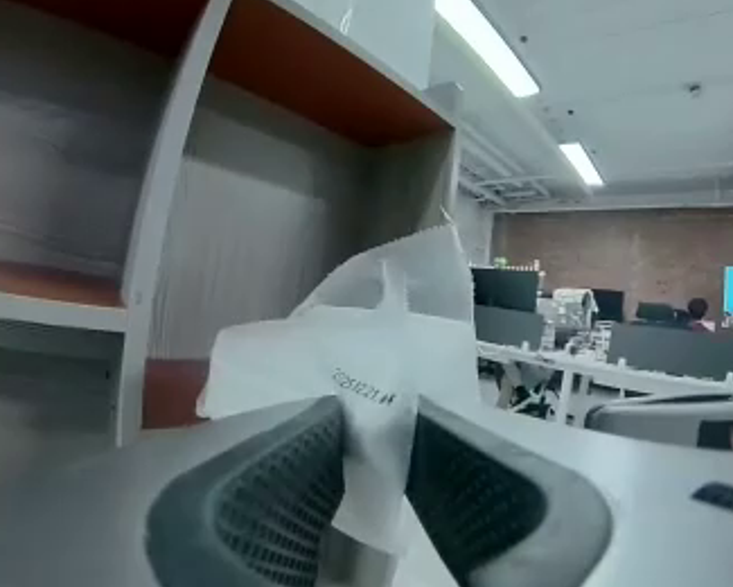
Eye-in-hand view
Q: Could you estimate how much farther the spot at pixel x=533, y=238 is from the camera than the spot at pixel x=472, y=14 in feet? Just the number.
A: 11.0
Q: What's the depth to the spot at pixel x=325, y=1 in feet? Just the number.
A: 0.7
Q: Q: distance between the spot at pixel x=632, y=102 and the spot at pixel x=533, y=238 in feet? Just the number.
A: 8.5
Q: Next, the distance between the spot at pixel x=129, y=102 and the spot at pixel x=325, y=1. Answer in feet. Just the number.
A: 0.6
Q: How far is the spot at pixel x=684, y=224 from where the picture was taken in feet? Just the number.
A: 10.8
